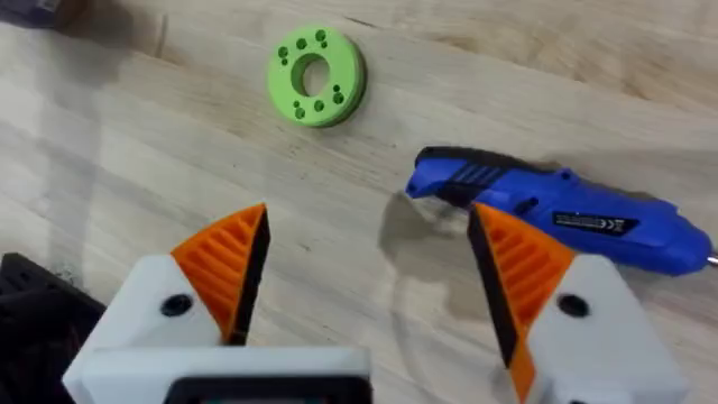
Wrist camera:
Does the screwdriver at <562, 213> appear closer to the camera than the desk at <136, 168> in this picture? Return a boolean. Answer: true
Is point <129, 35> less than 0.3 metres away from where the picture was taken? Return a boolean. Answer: false
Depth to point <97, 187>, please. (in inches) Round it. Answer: Seen from the camera, point <97, 187> lies at a depth of 19 inches.
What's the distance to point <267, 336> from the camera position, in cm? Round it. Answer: Measured from the camera, point <267, 336> is 41 centimetres away.
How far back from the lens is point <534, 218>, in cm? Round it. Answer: Seen from the camera, point <534, 218> lies at a depth of 29 centimetres.
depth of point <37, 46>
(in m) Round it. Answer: Point <37, 46> sits 0.49 metres from the camera.
